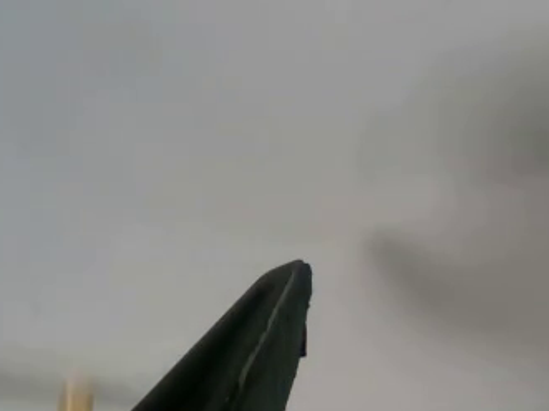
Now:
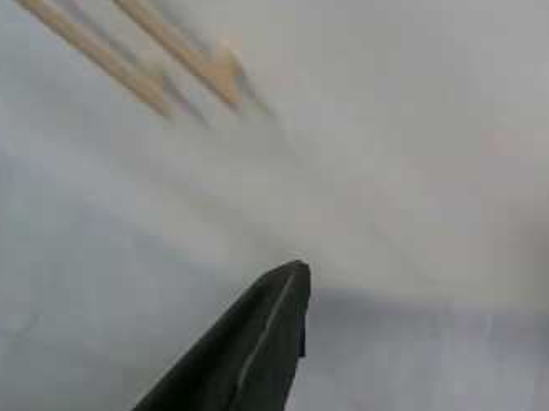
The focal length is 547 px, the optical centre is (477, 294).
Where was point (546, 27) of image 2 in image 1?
out of view
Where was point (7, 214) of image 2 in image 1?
out of view
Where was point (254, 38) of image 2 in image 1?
out of view
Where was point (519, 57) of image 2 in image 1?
out of view
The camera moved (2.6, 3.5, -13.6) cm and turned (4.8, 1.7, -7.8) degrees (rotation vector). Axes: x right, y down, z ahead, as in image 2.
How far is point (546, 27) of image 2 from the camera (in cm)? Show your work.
In image 1: out of view, so can't triangulate
Estimated depth ≈ 28.3 cm
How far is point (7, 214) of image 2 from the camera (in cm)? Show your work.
In image 1: out of view, so can't triangulate
Estimated depth ≈ 63.0 cm
